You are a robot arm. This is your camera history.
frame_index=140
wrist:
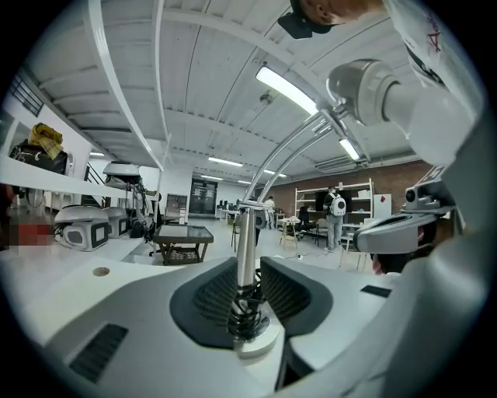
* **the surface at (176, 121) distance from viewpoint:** 2.28 meters.
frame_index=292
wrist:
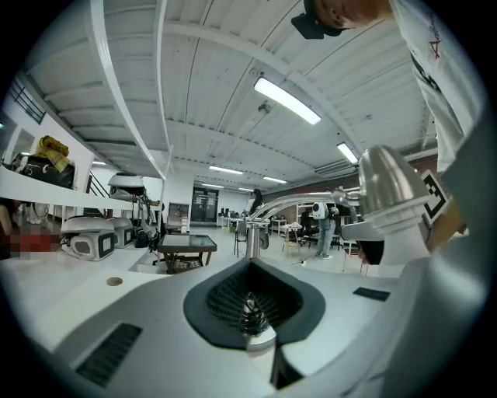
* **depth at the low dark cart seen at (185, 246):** 1.07 meters.
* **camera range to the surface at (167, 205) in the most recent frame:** 4.35 meters.
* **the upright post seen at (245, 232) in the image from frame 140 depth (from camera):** 0.18 meters.
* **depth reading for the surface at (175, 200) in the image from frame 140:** 4.45 meters.
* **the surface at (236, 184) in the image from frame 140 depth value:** 5.20 meters.
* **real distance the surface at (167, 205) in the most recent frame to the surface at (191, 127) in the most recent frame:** 3.48 meters.
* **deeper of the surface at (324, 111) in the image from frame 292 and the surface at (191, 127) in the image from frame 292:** The surface at (191, 127) in the image from frame 292.
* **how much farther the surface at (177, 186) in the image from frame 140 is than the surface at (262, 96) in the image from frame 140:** 3.19 meters.
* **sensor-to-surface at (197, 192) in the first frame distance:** 4.91 meters.
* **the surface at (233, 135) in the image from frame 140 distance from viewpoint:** 2.69 meters.
